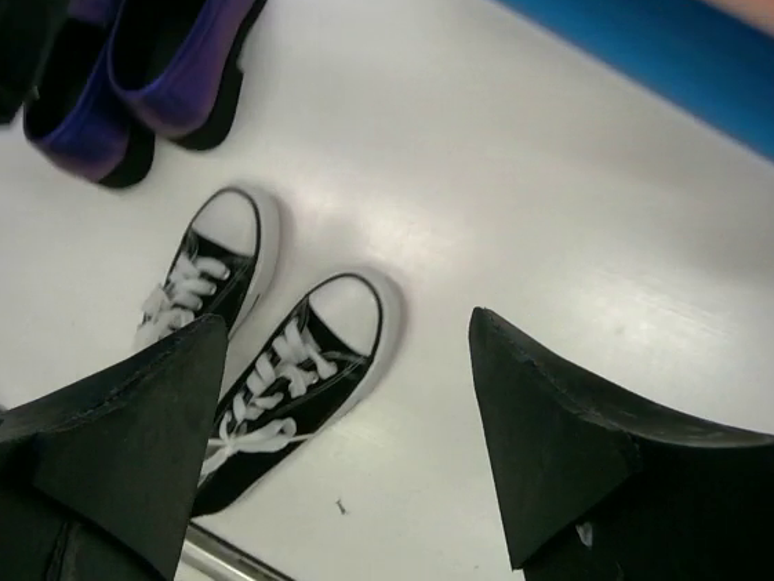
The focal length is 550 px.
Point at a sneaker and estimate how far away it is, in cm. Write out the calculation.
Position in the image: (324, 359)
Edge pixels: (195, 516), (388, 281)
Span in the image = sqrt((388 - 195)^2 + (516 - 281)^2) = 304 px
Actual span ≈ 24.8 cm
Depth = focal length * actual span / span in the image = 550 * 24.8 / 304 = 44.9 cm
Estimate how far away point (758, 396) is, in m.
0.39
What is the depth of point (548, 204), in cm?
43.6
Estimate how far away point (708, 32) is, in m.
0.41
